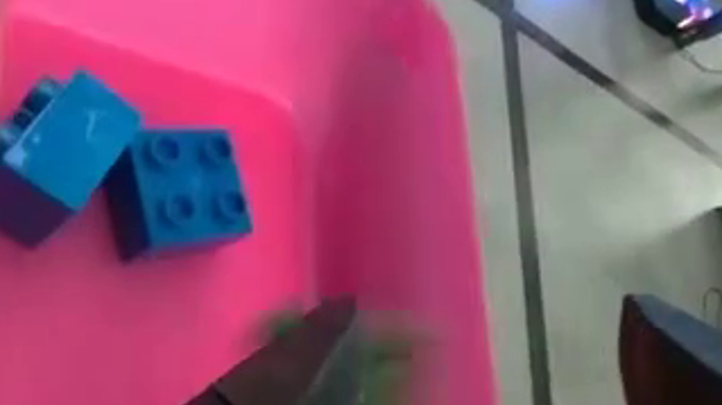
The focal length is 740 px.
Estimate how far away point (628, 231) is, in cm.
220.5
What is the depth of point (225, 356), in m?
0.21
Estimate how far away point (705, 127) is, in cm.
291.9
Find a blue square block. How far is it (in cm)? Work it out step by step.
Position in the image: (173, 186)
Opposite edges: (110, 200), (239, 176)
Size in pixels = sqrt((239 - 110)^2 + (200 - 176)^2) = 131 px
Actual size: about 3.6 cm
Depth = focal length * actual size / size in pixels = 740 * 3.6 / 131 = 20.3 cm
